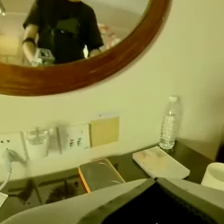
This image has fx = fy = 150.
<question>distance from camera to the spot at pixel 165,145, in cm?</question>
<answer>57.1 cm</answer>
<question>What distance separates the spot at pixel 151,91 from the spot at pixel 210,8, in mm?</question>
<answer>572 mm</answer>
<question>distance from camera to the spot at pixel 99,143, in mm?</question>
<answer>508 mm</answer>
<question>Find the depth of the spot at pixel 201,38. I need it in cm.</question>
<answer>58.0 cm</answer>
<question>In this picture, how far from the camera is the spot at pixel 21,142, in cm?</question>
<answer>39.6 cm</answer>
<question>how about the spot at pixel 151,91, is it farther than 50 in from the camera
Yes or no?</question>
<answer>no</answer>
